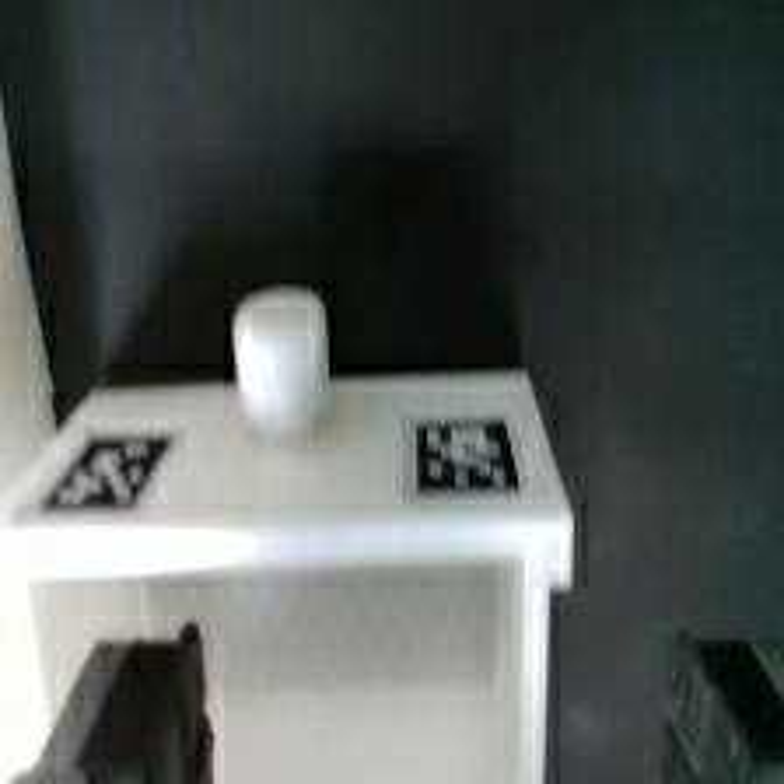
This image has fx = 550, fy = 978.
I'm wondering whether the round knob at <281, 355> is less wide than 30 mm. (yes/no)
yes
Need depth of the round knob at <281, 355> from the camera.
about 115 mm
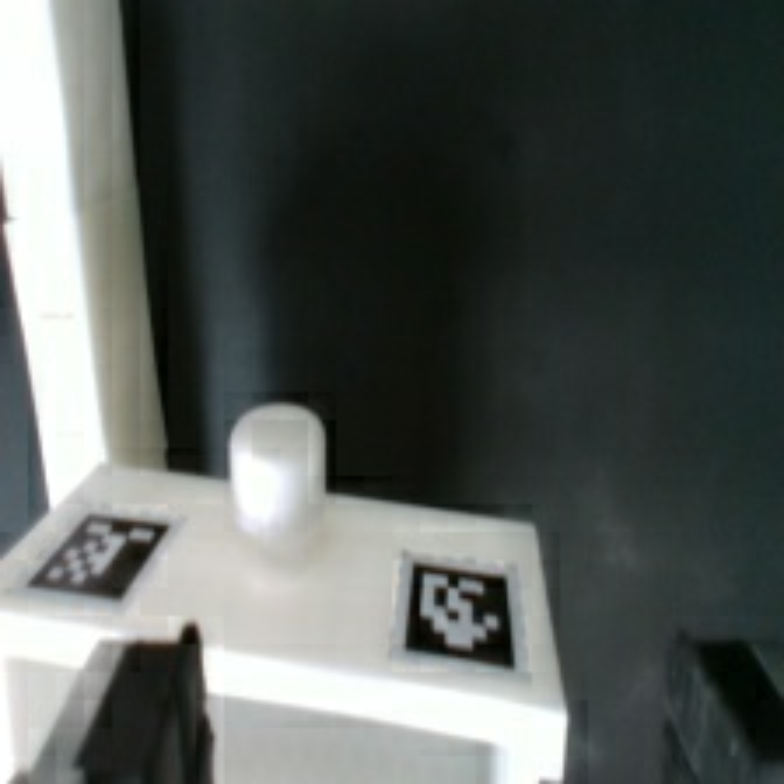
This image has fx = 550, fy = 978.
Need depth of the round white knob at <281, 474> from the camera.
about 103 mm
